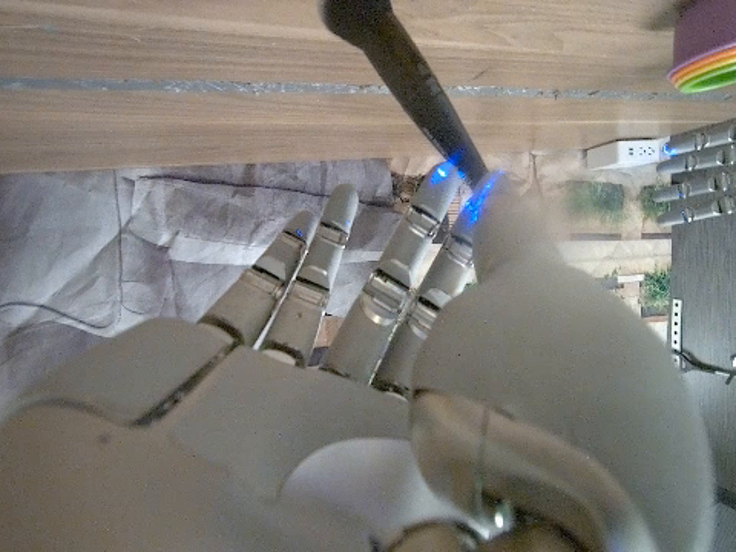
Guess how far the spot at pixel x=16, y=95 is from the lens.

I'd say 25.9 centimetres.

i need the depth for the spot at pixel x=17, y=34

Its depth is about 19.8 centimetres.

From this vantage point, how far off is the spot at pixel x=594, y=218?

It's roughly 82.9 centimetres from the lens.

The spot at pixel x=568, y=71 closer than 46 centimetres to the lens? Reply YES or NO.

YES

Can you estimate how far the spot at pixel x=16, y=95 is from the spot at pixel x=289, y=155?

Somewhere around 30.7 centimetres.

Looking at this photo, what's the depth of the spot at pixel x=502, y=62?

The camera is 31.9 centimetres from the spot at pixel x=502, y=62.

